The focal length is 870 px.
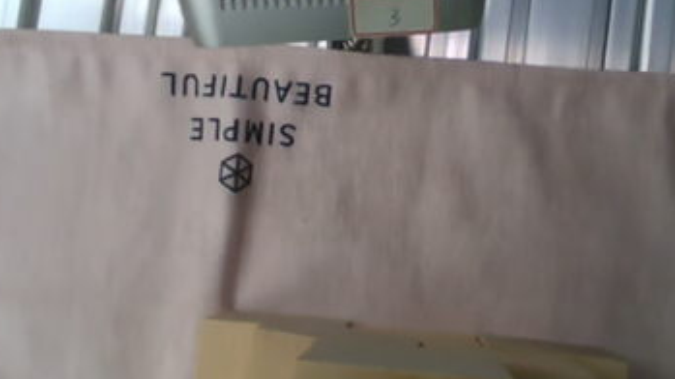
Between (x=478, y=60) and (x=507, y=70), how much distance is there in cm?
1.5

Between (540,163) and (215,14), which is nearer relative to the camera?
(215,14)

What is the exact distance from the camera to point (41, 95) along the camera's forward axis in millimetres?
436

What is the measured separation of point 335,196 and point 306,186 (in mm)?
15

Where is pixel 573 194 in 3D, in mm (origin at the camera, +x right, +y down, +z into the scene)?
(114, 2, 416)

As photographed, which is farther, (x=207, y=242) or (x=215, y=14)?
(x=207, y=242)

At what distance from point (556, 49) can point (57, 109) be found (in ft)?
0.803

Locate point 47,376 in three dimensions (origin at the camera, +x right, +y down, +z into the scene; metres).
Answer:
(-0.137, 0.088, 0.428)

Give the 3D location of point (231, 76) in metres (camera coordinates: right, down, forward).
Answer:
(-0.051, -0.054, 0.426)

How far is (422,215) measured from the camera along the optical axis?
0.422 m

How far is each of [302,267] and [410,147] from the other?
0.078 meters

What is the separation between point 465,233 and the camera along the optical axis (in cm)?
42.0

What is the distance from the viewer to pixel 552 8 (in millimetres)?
428

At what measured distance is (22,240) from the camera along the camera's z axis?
0.433 meters

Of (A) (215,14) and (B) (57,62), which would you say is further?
(B) (57,62)

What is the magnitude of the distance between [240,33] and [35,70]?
220 millimetres

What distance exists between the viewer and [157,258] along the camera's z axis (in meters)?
0.428

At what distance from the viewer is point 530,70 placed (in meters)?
0.421

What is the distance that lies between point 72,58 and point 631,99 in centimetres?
27.1

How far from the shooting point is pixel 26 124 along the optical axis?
0.436 meters

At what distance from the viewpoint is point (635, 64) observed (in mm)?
423
